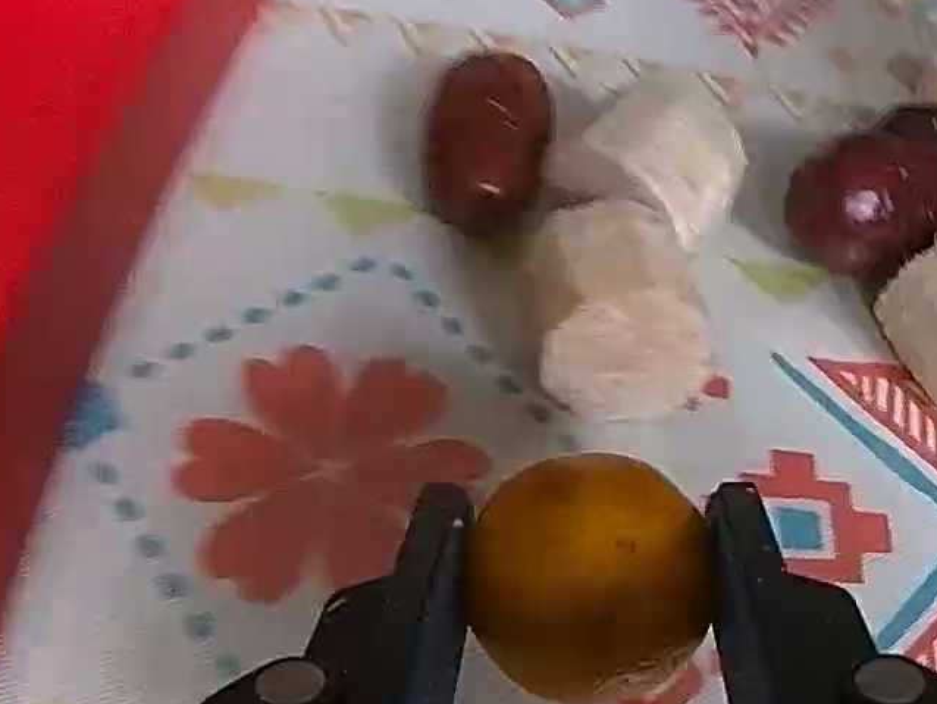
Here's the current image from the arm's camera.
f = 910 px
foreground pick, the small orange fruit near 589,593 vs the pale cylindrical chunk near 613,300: the small orange fruit
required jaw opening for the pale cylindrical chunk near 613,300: 1.1 in
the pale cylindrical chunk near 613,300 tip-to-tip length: 1.6 in
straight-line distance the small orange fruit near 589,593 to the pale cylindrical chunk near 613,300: 2.2 in
